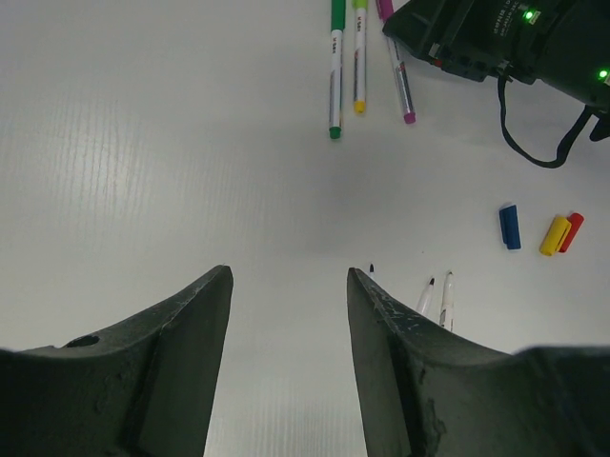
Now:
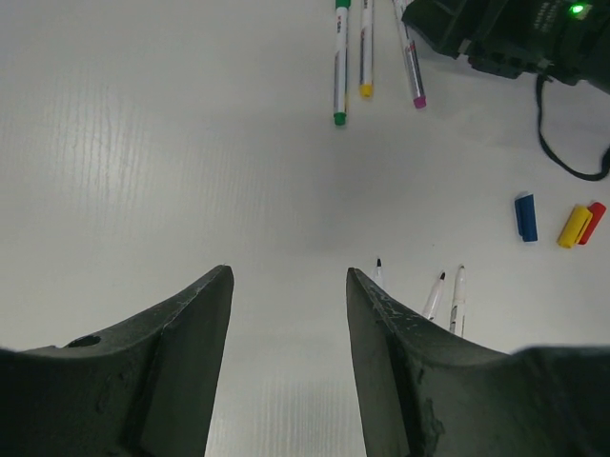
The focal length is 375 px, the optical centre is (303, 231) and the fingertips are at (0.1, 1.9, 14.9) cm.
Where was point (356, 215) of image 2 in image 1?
[350, 222]
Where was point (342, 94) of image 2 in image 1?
[337, 110]
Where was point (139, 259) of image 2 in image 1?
[143, 263]
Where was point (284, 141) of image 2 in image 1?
[282, 153]
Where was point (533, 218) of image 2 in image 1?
[516, 227]
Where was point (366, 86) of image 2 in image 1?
[359, 102]
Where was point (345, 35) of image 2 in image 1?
[340, 56]
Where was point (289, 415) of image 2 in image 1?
[286, 415]
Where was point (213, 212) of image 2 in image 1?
[214, 219]
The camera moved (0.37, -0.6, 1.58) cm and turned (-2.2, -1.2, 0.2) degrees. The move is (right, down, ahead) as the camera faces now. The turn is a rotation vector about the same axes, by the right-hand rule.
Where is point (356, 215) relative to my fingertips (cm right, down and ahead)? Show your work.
Match in image 1: (350, 222)
Lens distortion: small
Corrected for the turn = (350, 222) rotated by (2.2, 1.2, -0.2) degrees = (358, 207)
Shift in y = 207 - 215 = -8 px, too small to triangulate
Depth by eye ≈ 29.9 cm
Right of the camera = (x - centre x) * depth / focal length = (356 - 303) * 29.9 / 375 = 4.2 cm
Down from the camera = (y - centre y) * depth / focal length = (215 - 231) * 29.9 / 375 = -1.3 cm
From the fingertips = (right, down, depth) - fingertips = (4.2, -1.3, 29.9) - (0.1, 1.9, 14.9) = (4.1, -3.2, 15.0) cm
Between the fingers? no
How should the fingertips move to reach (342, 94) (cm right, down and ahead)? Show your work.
Match in image 1: (337, 110)
Lens distortion: small
Corrected for the turn = (337, 110) rotated by (2.2, 1.2, -0.2) degrees = (345, 93)
Shift in x = 345 - 342 = 3 px, too small to triangulate
Depth by eye ≈ 29.9 cm
Right of the camera = (x - centre x) * depth / focal length = (342 - 303) * 29.9 / 375 = 3.1 cm
Down from the camera = (y - centre y) * depth / focal length = (94 - 231) * 29.9 / 375 = -10.9 cm
From the fingertips = (right, down, depth) - fingertips = (3.1, -10.9, 29.9) - (0.1, 1.9, 14.9) = (3.0, -12.8, 15.0) cm
Between the fingers? no
